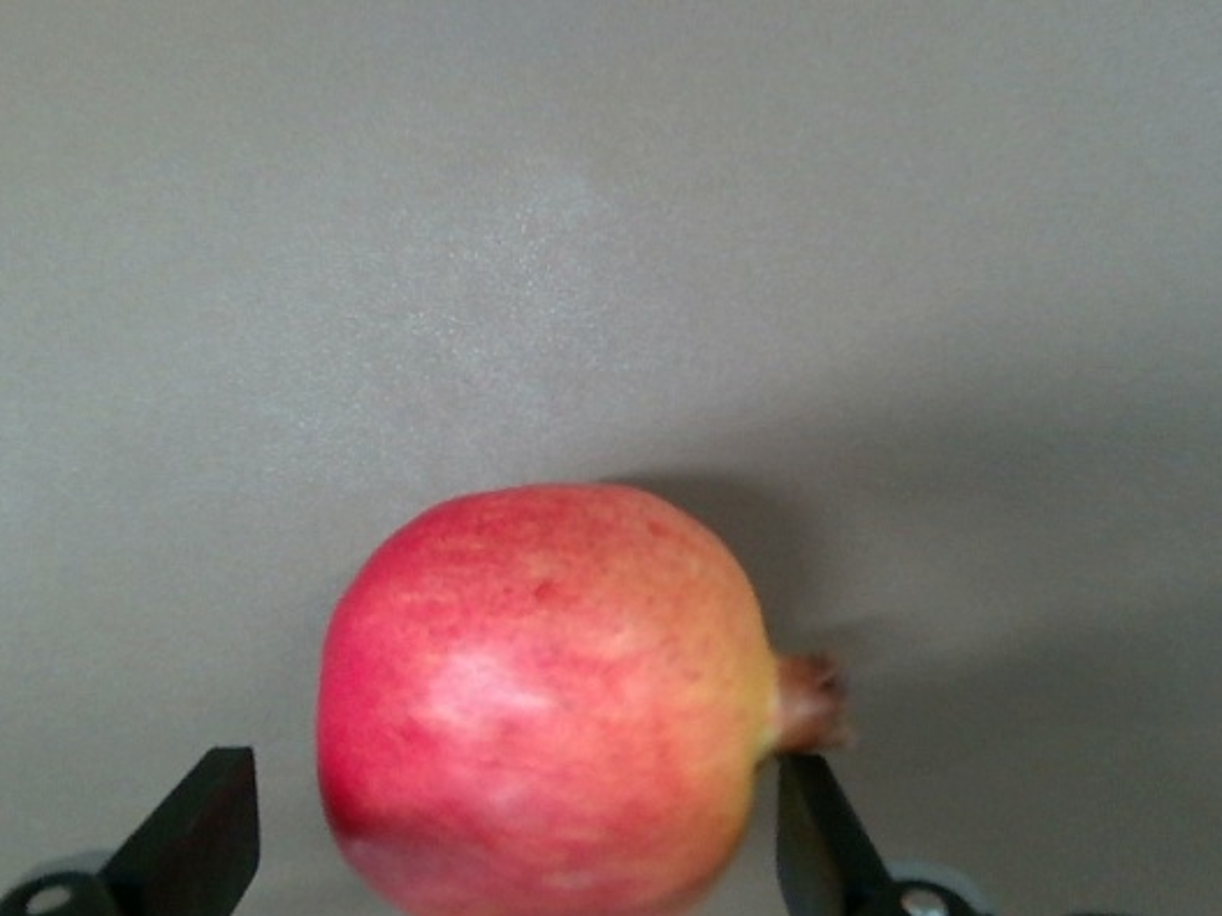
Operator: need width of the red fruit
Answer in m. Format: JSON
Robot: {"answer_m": 0.07}
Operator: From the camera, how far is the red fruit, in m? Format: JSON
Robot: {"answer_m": 0.12}
